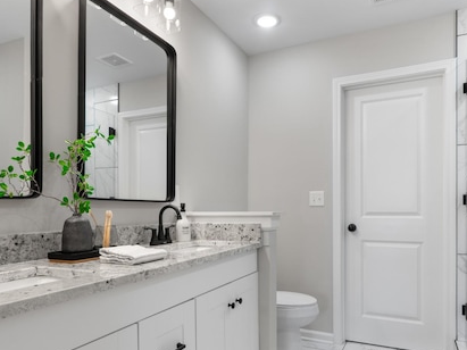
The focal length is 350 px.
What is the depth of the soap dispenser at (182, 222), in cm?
197.7
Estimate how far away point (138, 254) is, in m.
1.264
